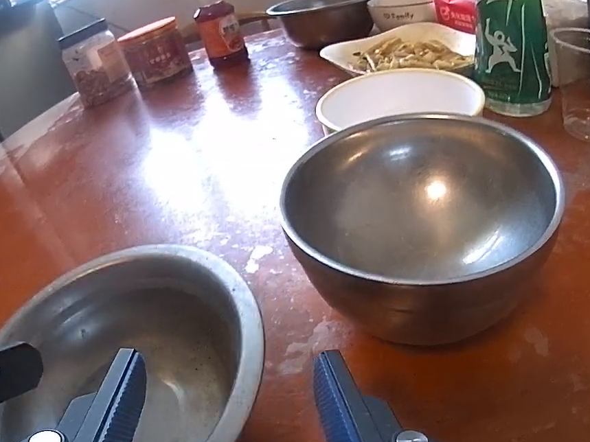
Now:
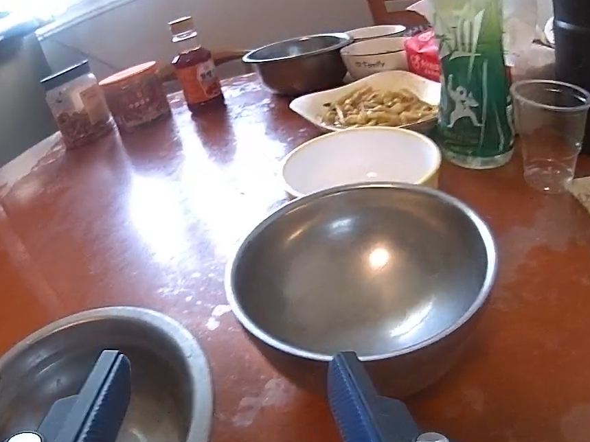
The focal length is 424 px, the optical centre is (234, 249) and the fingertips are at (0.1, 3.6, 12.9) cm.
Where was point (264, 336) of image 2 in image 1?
[325, 260]
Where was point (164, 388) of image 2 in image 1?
[202, 332]
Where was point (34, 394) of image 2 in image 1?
[58, 345]
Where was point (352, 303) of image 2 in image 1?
[410, 236]
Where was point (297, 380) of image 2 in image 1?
[357, 315]
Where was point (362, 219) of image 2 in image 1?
[420, 148]
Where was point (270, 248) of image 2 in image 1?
[323, 175]
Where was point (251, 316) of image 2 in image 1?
[307, 242]
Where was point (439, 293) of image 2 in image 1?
[502, 224]
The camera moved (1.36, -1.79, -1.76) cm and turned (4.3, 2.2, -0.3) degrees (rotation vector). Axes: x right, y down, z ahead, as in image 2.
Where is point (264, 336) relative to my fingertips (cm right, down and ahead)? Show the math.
Same point in image 1: (325, 260)
Lens distortion: small
With the camera's turn undone = (325, 260) rotated by (-4.3, -2.2, 0.3) degrees = (308, 292)
Shift in x = 308 - 264 = 44 px
Pixels from centre = 308 - 234 = 74 px
Depth = (focal length * move right - pixels from centre * move ahead) / shift = (424 * 1.36 - 74 * (-1.76)) / 44 = (576.64 - (-130.24)) / 44 = 706.88 / 44 = 16.1 cm
Right of the camera = (x - centre x) * depth / focal length = (264 - 234) * 16.1 / 424 = 1.1 cm
Down from the camera = (y - centre y) * depth / focal length = (336 - 249) * 16.1 / 424 = 3.3 cm
From the fingertips = (right, down, depth) - fingertips = (1.1, 3.3, 16.1) - (0.1, 3.6, 12.9) = (1.0, -0.3, 3.2) cm
Between the fingers? no
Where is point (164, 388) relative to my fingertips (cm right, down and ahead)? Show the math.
Same point in image 1: (202, 332)
Lens distortion: too large to triangulate
Depth by eye ~ 20.7 cm
Right of the camera ~ -3.6 cm
Down from the camera ~ 7.1 cm
From the fingertips = (right, down, depth) - fingertips = (-3.6, 7.1, 20.7) - (0.1, 3.6, 12.9) = (-3.7, 3.5, 7.8) cm
Between the fingers? no
